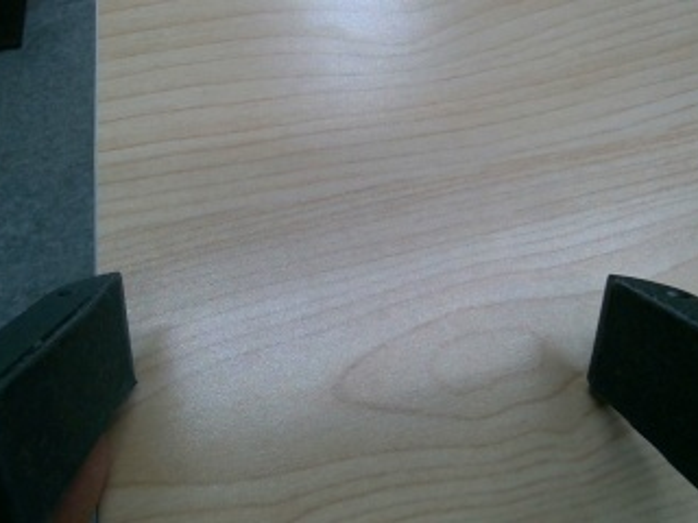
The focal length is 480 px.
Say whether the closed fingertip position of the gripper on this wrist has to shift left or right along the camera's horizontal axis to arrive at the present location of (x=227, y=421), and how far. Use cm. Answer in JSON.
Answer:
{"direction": "left", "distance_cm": 2.5}

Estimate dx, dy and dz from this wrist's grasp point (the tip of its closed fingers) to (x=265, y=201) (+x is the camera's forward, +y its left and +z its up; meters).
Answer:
(0.001, 0.022, 0.022)

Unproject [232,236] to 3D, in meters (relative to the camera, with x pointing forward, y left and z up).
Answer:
(0.110, 0.027, 0.006)

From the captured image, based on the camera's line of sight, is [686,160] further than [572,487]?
Yes

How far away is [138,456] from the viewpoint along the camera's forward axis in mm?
86

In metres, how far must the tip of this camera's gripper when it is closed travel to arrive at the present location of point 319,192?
0.026

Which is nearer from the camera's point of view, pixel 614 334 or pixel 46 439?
pixel 46 439

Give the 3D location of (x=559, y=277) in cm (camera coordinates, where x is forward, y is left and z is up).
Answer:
(10.9, -4.7, -0.4)

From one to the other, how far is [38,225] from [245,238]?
0.925m

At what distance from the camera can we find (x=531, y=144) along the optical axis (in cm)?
12.7

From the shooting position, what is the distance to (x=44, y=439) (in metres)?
0.059

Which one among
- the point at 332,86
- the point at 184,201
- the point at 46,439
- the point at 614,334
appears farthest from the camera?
the point at 332,86

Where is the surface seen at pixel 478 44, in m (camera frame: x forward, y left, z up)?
(0.144, -0.039, 0.065)

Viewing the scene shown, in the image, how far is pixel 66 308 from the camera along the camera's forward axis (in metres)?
0.069

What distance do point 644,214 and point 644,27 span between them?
2.83 inches

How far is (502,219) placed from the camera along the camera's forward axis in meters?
0.116

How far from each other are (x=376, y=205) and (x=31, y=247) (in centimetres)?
91.9

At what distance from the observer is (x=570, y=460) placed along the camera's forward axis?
9.1cm

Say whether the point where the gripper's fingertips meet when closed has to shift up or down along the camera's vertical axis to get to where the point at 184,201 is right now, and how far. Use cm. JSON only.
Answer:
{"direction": "up", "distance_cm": 2.2}

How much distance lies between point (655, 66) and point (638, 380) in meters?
0.108

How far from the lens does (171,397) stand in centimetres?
9.2

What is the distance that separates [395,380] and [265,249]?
4.1 centimetres

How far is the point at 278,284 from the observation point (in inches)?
4.11

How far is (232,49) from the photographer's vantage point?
139mm

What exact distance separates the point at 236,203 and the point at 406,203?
4.1cm

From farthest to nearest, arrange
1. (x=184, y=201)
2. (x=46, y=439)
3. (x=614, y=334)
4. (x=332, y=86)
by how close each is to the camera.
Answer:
(x=332, y=86) → (x=184, y=201) → (x=614, y=334) → (x=46, y=439)
